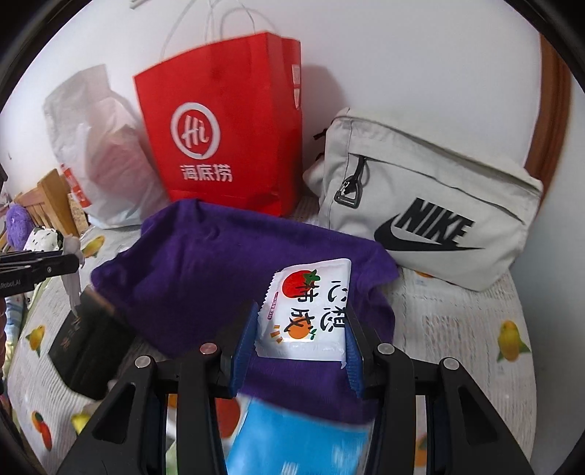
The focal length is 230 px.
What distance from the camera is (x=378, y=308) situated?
201 mm

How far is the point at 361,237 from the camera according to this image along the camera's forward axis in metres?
0.271

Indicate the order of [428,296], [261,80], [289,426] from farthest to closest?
[428,296] → [261,80] → [289,426]

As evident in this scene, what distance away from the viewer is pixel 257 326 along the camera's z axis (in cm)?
11.1

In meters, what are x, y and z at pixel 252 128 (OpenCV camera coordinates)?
(-0.053, -0.140, 0.235)

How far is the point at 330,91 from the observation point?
0.295 metres

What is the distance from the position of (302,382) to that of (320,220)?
211mm

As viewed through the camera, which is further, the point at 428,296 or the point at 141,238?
the point at 141,238

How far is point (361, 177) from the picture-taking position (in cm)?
25.3

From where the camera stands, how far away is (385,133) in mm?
224

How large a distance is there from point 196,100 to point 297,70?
14.4cm

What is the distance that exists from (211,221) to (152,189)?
0.501ft

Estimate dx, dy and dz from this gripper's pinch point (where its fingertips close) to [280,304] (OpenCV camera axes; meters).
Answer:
(-0.010, -0.005, -0.007)

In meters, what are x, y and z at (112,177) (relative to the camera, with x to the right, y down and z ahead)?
(-0.315, -0.120, 0.272)

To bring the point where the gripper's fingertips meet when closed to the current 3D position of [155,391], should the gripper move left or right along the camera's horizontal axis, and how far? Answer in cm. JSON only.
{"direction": "left", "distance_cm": 4.9}

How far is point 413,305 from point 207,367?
0.246 metres

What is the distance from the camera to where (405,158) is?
0.721 ft

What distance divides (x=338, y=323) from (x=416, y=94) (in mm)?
371

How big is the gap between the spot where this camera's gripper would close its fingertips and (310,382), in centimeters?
9.8

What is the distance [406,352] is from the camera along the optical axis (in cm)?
20.0

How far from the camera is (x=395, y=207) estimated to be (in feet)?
0.776

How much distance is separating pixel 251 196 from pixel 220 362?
264mm

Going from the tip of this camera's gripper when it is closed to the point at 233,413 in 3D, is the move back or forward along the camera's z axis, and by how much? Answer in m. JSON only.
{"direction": "forward", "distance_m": 0.035}

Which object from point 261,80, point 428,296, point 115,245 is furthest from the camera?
point 115,245

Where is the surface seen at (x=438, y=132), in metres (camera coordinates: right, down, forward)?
(0.169, -0.139, 0.205)

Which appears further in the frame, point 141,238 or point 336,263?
point 141,238

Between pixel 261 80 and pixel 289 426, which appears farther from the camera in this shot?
pixel 261 80
